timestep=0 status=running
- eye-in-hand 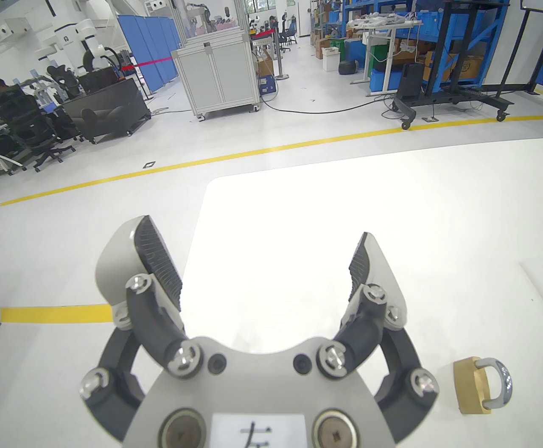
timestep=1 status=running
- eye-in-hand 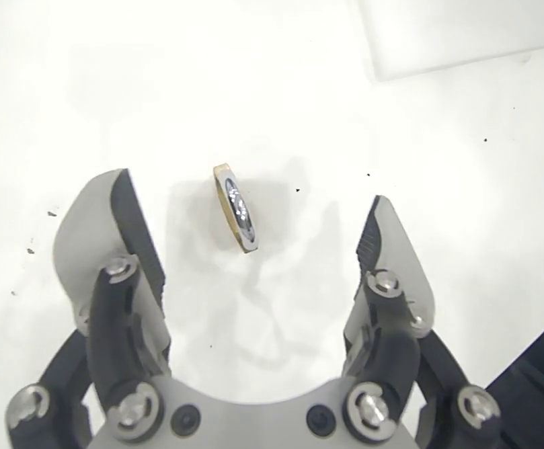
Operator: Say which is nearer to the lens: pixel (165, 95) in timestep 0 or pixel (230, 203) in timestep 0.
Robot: pixel (230, 203) in timestep 0
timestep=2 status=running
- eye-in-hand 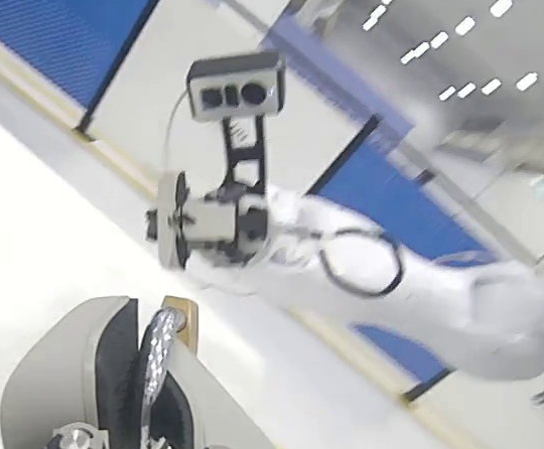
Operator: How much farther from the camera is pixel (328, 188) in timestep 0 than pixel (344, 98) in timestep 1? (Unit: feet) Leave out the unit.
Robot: 0.7
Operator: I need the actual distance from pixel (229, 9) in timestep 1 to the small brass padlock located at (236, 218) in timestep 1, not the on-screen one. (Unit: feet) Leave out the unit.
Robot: 0.4
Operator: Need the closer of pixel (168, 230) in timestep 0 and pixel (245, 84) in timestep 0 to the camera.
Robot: pixel (168, 230) in timestep 0
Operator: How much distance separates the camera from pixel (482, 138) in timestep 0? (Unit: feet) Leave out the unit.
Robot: 5.1
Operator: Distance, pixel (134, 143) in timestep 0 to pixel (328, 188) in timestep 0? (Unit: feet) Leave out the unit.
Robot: 10.9
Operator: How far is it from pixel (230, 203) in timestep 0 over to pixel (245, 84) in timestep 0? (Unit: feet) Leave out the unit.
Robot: 9.7
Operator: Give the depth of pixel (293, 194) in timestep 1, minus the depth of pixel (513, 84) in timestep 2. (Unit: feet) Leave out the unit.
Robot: -18.7
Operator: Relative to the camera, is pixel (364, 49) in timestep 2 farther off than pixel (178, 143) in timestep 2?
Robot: yes
